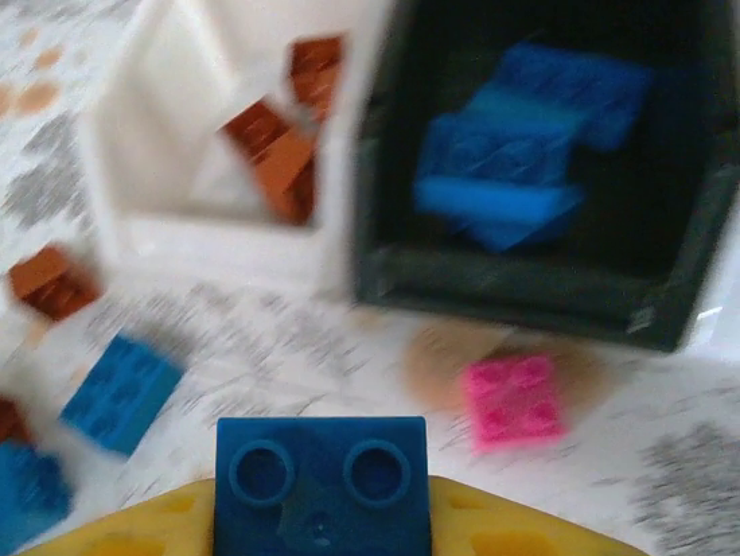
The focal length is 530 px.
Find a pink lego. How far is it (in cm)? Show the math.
Location: (511, 393)
Endpoints: (506, 358), (521, 446)
Size in pixels = √((521 − 506)² + (446 − 358)²) = 89 px
Actual size ≈ 3.2 cm
Depth = focal length × actual size ÷ size in pixels = 530 × 3.2 ÷ 89 = 19.1 cm
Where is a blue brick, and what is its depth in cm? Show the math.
Location: (323, 541)
Endpoints: (214, 523), (429, 523)
Size in pixels = 429 − 214 = 215 px
Actual size ≈ 3.1 cm
Depth = focal length × actual size ÷ size in pixels = 530 × 3.1 ÷ 215 = 7.6 cm
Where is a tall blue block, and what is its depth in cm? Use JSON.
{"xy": [6, 496], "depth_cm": 20.8}
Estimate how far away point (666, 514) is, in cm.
18.5
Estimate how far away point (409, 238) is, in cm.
20.6
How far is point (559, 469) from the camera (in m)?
0.199
